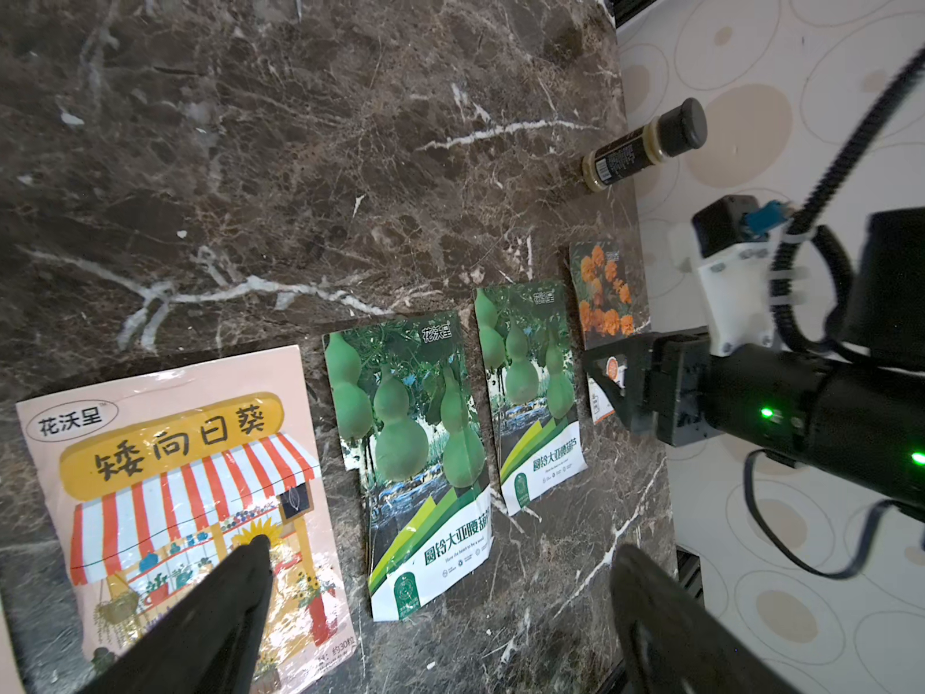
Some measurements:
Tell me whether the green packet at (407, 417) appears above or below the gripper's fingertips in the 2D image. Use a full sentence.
The green packet at (407, 417) appears above the gripper's fingertips in the 2D image.
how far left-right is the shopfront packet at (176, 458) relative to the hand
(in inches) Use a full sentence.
To line the gripper up with the shopfront packet at (176, 458), it needs to move 4.7 in to the left.
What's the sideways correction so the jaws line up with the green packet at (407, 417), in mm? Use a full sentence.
Relative to the jaws, the side-to-side position of the green packet at (407, 417) is 18 mm to the left.
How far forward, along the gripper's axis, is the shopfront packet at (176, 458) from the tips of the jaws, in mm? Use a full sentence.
Depth-wise, along the approach, the shopfront packet at (176, 458) lies in front of the fingers by 76 mm.
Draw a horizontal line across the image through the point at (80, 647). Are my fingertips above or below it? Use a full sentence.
The fingertips appear above the point at (80, 647) in the image.
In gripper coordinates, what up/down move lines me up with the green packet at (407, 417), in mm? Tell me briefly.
Move 67 mm down.
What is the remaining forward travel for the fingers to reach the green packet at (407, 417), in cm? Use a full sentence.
The axial distance from the jaws to the green packet at (407, 417) is 14.7 cm.
